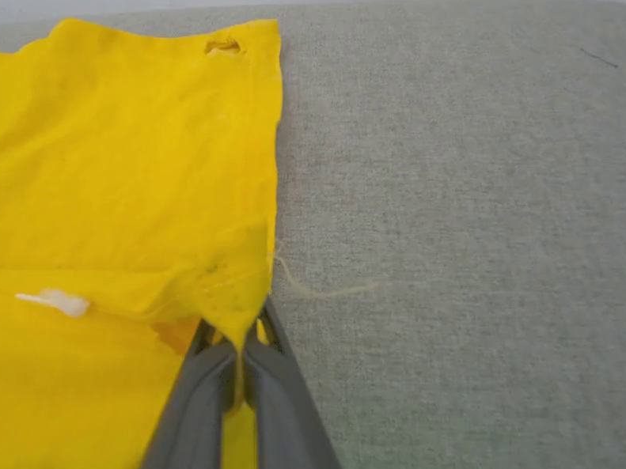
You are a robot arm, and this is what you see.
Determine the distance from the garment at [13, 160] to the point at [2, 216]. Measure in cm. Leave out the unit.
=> 3.3
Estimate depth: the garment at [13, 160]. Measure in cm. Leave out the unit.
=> 16.3
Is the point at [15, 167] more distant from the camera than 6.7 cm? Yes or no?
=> yes
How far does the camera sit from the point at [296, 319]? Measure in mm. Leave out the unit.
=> 140
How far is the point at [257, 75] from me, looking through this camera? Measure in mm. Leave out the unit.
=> 212
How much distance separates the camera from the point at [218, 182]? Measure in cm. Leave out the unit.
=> 16.6
